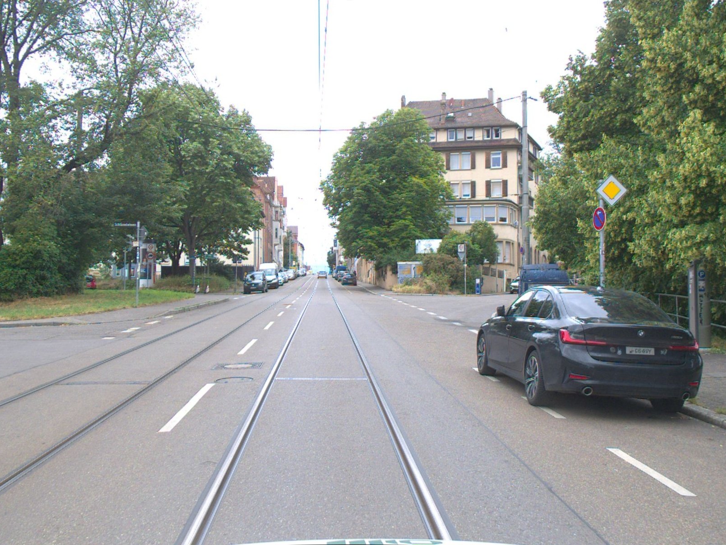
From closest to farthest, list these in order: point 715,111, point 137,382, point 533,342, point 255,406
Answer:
point 255,406, point 533,342, point 137,382, point 715,111

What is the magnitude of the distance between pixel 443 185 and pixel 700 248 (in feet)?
195

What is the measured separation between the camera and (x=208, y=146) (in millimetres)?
55065

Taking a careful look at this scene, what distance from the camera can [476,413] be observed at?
27.0 feet

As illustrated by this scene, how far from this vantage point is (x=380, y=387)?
977 centimetres

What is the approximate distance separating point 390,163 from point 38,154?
1866 inches

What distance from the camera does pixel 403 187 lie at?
7298 centimetres

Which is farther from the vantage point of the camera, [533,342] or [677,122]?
[677,122]

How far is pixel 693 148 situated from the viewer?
13382 mm

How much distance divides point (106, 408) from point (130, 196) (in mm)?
25636

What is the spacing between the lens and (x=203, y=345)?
50.8 ft

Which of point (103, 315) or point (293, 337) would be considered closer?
point (293, 337)

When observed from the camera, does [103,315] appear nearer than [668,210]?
No

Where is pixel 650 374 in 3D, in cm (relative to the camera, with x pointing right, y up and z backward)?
(294, -99, -756)

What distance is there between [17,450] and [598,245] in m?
15.6

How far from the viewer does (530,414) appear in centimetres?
824

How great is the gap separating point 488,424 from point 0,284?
26.4 metres

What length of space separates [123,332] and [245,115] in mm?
45483

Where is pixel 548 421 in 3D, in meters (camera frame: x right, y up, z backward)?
(2.00, -1.53, -7.96)

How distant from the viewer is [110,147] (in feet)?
110

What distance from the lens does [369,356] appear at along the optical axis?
13359 millimetres

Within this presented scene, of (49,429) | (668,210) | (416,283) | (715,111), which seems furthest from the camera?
(416,283)

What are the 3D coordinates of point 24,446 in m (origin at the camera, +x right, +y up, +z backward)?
(-3.04, -1.49, -6.51)
